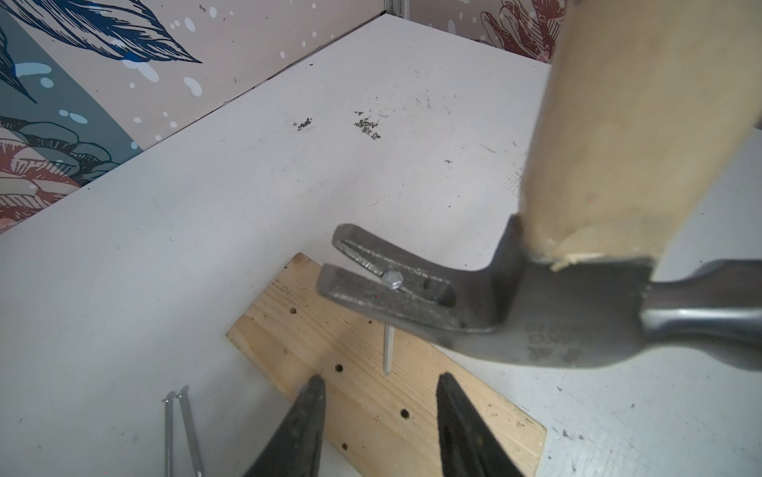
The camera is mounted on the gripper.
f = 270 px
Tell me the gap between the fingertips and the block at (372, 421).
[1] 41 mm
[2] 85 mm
[2]
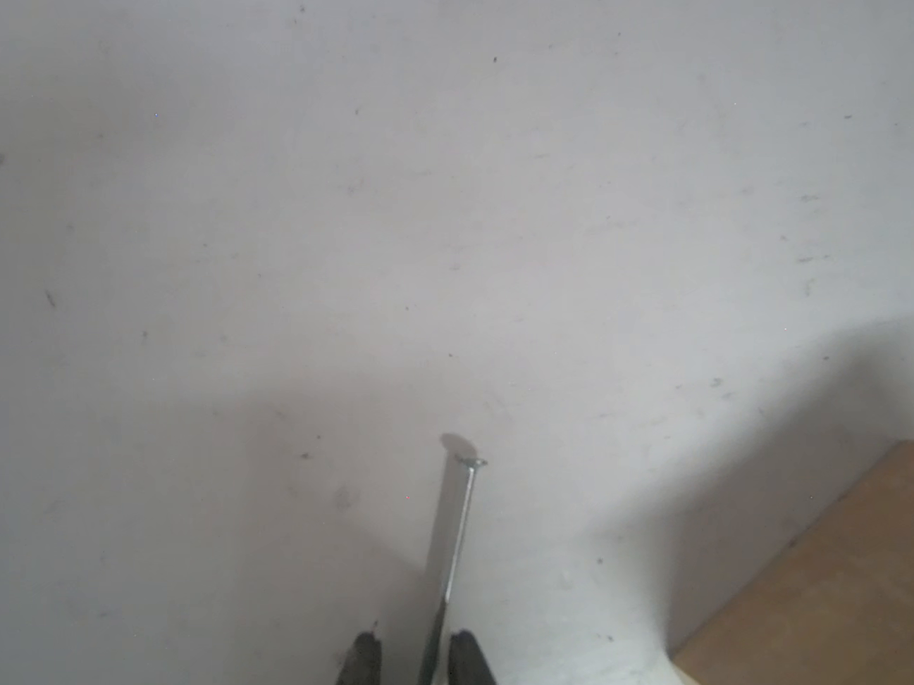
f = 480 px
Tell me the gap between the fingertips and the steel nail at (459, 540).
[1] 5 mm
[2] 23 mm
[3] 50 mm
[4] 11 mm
[2]
